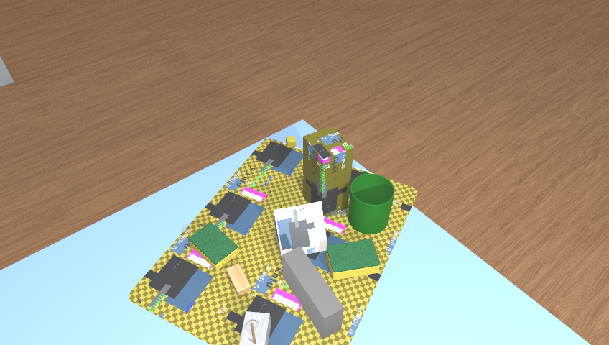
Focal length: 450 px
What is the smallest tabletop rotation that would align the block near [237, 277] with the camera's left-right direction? 61°
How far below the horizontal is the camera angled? 45°
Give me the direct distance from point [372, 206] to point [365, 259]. 0.10 meters
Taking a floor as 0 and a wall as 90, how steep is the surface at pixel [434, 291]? 0°
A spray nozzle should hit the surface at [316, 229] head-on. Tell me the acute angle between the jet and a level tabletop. 38°
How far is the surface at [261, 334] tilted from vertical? 89°
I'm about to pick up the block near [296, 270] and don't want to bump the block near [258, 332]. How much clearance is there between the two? 0.06 meters
